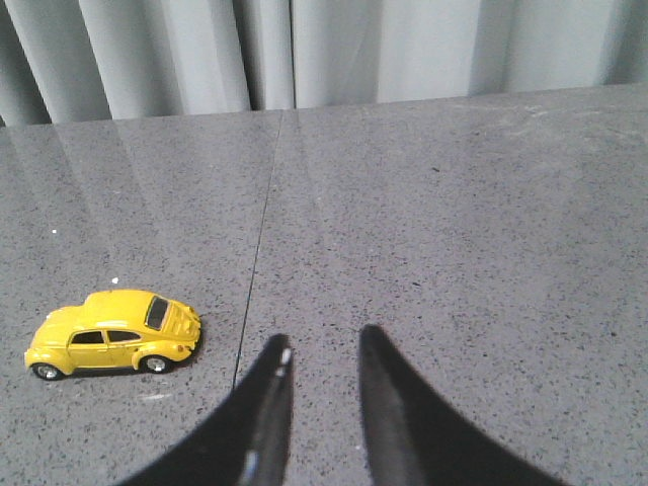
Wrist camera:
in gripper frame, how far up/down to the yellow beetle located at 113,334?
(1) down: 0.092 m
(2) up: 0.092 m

1

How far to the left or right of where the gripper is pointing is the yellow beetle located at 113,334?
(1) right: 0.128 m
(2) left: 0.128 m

2

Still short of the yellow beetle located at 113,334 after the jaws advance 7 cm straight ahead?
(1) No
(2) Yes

2

